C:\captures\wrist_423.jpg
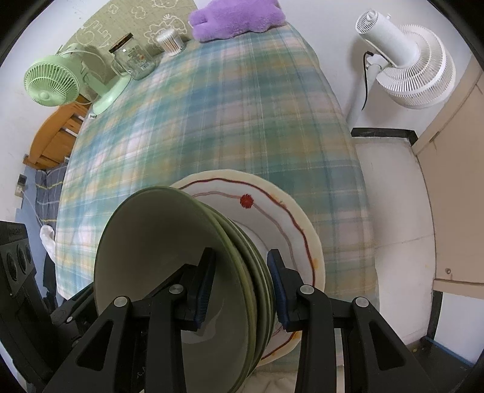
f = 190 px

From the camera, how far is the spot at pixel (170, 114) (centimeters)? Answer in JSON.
{"value_cm": 28.4}
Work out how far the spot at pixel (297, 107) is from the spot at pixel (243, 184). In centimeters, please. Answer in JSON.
{"value_cm": 15.4}
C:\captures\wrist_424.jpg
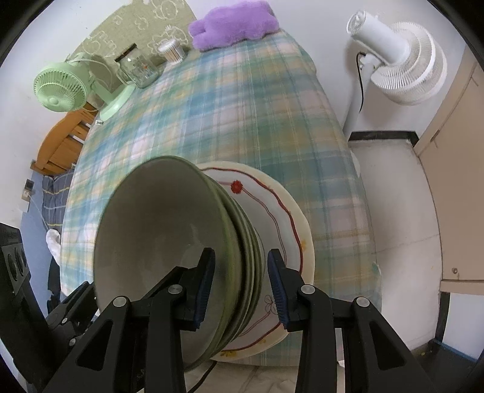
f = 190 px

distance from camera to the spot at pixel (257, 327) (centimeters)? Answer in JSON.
{"value_cm": 12.9}
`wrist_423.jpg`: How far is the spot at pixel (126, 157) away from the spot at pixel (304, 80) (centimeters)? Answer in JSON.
{"value_cm": 33.4}
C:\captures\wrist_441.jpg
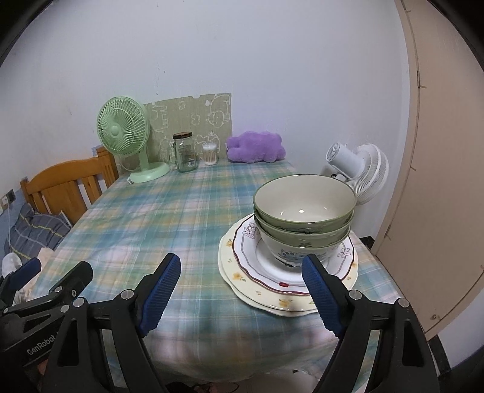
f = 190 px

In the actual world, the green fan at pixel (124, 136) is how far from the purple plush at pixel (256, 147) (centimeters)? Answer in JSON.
{"value_cm": 47.4}
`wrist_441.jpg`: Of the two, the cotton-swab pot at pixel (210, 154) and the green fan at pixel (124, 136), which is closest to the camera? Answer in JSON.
{"value": "green fan"}
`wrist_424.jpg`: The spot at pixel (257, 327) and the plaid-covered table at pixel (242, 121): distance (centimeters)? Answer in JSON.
{"value_cm": 25.9}
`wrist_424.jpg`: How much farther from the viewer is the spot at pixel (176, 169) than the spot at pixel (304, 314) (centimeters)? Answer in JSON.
{"value_cm": 3.8}
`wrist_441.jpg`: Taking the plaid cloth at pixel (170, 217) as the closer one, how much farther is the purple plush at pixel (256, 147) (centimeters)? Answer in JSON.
{"value_cm": 27.3}
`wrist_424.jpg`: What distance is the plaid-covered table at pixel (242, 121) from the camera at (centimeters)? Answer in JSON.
{"value_cm": 25.5}
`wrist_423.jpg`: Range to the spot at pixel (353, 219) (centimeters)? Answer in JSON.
{"value_cm": 17.5}
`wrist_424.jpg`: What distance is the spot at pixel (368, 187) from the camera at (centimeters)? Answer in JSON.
{"value_cm": 82.6}
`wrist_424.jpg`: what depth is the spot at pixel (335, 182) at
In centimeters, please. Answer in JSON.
{"value_cm": 19.1}
